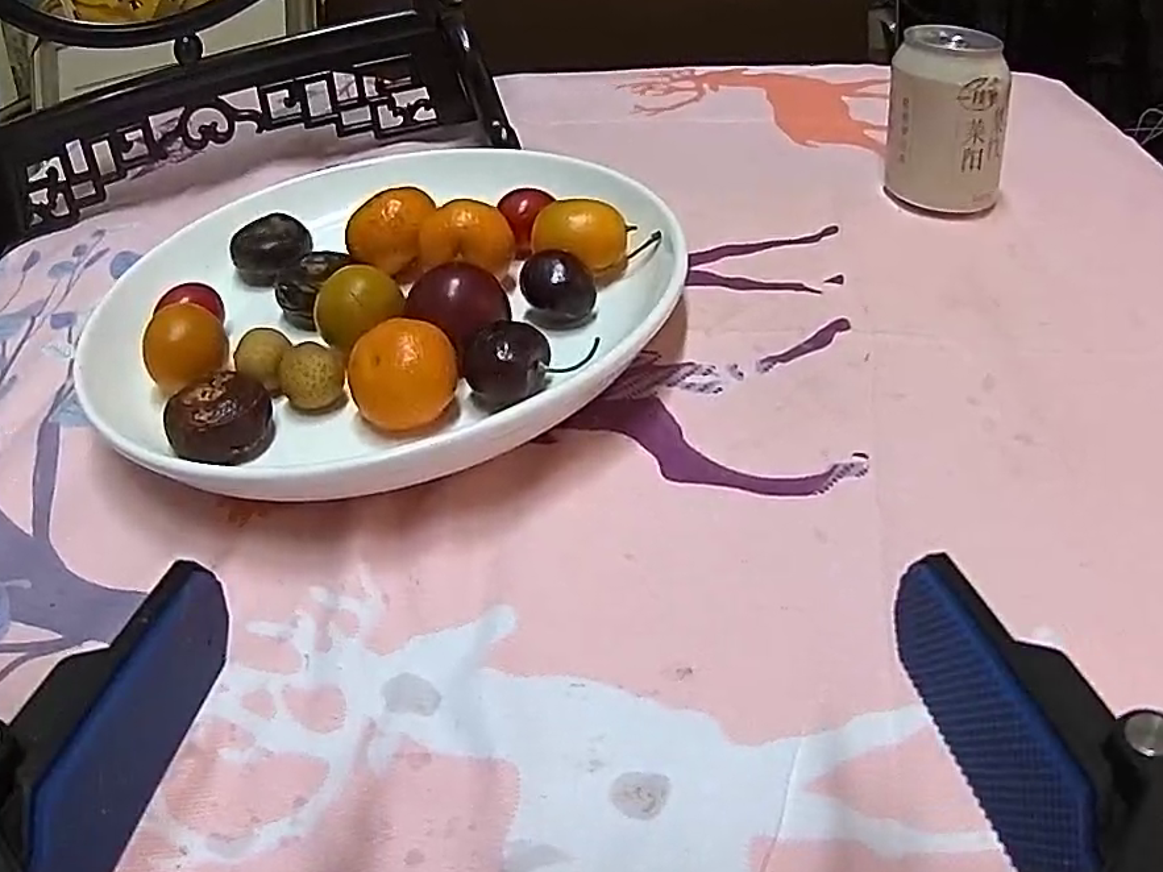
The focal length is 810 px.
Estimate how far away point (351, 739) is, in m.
0.185
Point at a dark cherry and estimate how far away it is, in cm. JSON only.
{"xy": [560, 287], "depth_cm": 31.3}
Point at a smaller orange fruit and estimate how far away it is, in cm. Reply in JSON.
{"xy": [398, 370], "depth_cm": 26.0}
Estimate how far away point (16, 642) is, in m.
0.209
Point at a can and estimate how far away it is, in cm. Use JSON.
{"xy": [947, 115], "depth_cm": 35.5}
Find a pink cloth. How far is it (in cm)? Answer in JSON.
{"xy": [560, 787], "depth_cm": 17.2}
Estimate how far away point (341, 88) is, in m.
0.505
